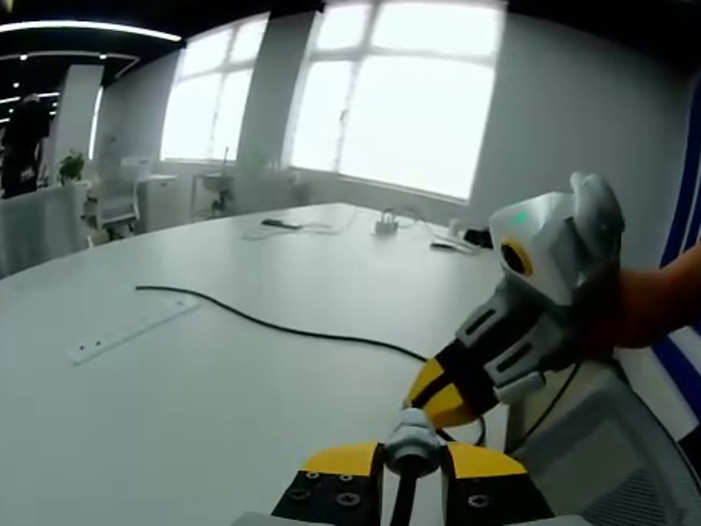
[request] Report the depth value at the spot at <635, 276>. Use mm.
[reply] Close to 164 mm.
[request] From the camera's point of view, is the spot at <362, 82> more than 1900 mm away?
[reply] yes
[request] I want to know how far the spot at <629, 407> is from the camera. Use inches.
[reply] I'd estimate 7.5 in.
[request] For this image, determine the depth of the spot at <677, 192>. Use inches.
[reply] Roughly 57.1 in from the viewpoint.
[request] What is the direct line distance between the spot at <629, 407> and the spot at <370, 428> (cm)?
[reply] Best guess: 29.1 cm.
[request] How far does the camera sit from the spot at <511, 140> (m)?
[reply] It's 2.125 m away.
